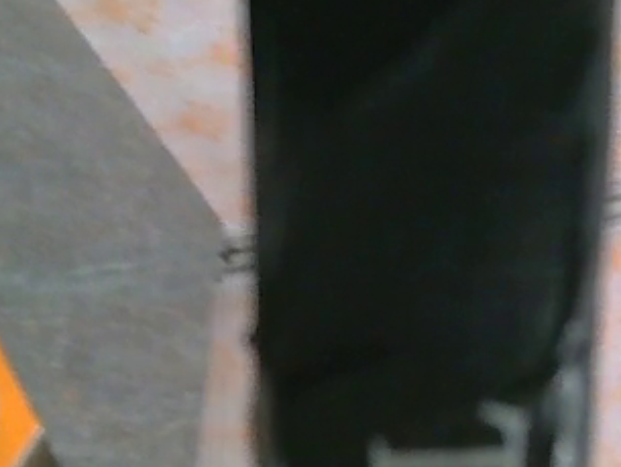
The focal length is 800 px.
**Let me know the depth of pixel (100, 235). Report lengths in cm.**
61.6 centimeters

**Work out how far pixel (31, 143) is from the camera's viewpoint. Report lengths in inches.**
21.7 inches

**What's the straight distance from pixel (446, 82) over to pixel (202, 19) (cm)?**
62.1 centimeters

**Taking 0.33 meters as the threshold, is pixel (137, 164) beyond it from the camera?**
yes

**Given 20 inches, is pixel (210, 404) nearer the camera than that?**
no

